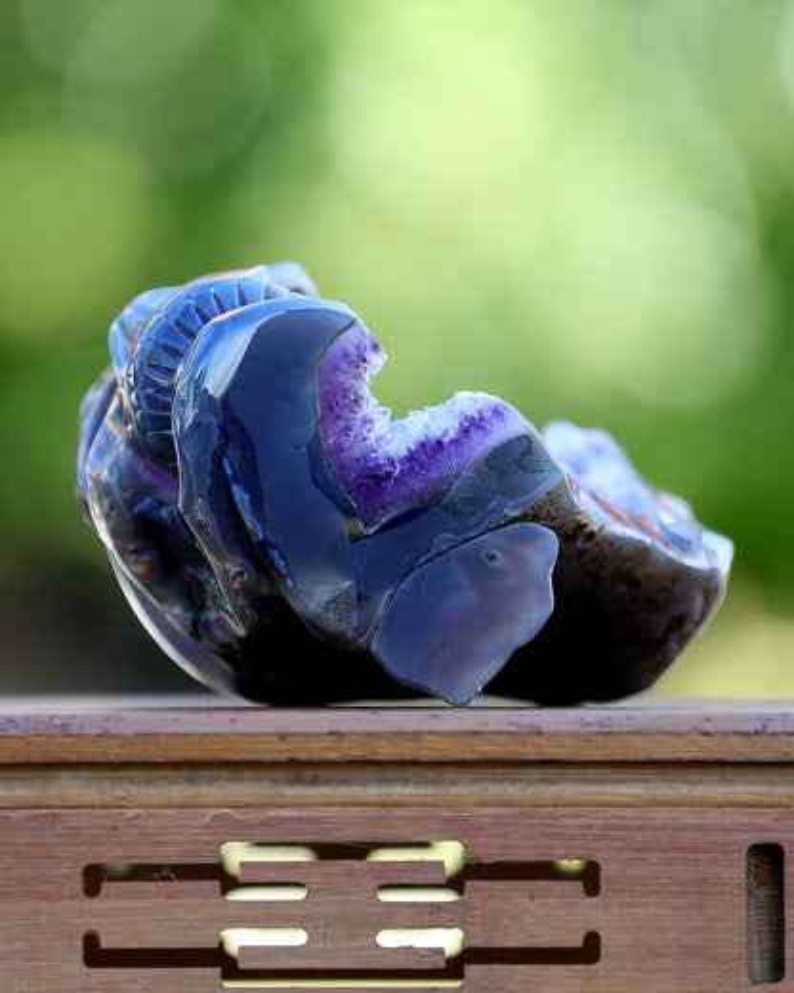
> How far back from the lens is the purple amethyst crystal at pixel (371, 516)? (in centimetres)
35.1 centimetres
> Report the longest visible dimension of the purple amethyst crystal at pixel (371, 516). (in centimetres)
10.8 centimetres
